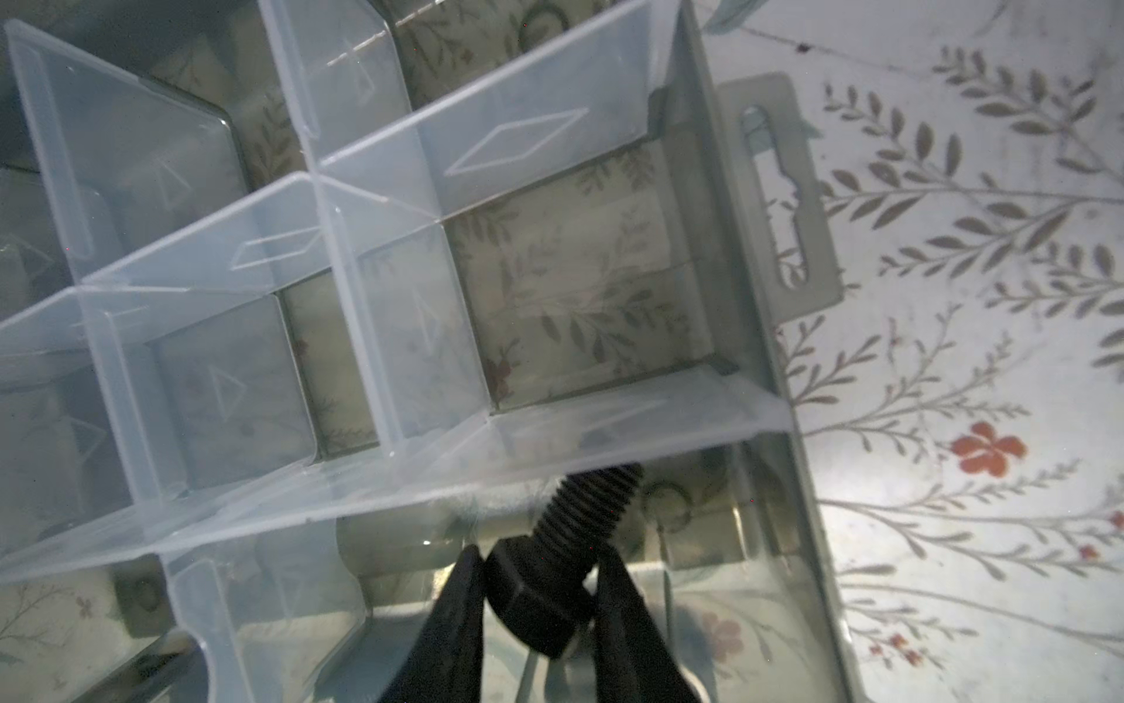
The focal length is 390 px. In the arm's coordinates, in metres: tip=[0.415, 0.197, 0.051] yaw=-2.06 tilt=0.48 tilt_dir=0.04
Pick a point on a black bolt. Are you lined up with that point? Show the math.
Black bolt: at (536, 569)
Going straight down, the gripper lands at: (537, 567)
Error right in the image ≈ 0.002 m
Error up in the image ≈ 0.007 m
Image right, in the arm's axes = (cos(yaw), sin(yaw)) = (cos(-2.06), sin(-2.06)) = (-0.470, -0.883)
Image up, in the arm's axes = (-sin(yaw), cos(yaw)) = (0.883, -0.470)
Move = error right × image right + error up × image up = 0.002 × (-0.470, -0.883) + 0.007 × (0.883, -0.470) = (0.005, -0.005) m
Target = tip + move = (0.415, 0.197) + (0.005, -0.005) = (0.420, 0.192) m
Distance to move = √(0.005² + (-0.005)²) = 0.007 m
Lined up (within 0.02 m)? 0.007 < 0.02, so yes
